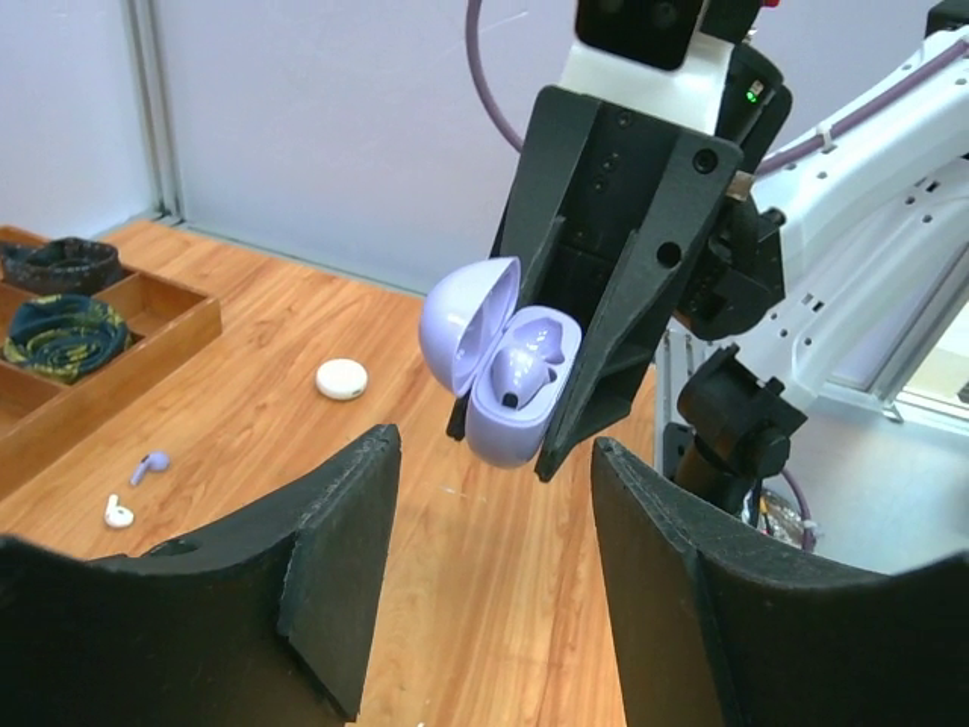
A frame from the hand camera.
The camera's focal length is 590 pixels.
[request] How far should the end effector advance along its axis to be level with the white earbud at (x=115, y=514)? Write numbers in words.
[reply] ten centimetres
[request] In which lateral direction, left or right, does the loose lilac earbud at (x=149, y=465) sit relative to the gripper?
[reply] left
[request] Which way is the white earbud at (x=115, y=514) from the gripper, left or right?
[reply] left
[request] tcp to the loose lilac earbud at (x=149, y=465) along the approach axis, how far
Write numbers in words.
[reply] fifteen centimetres
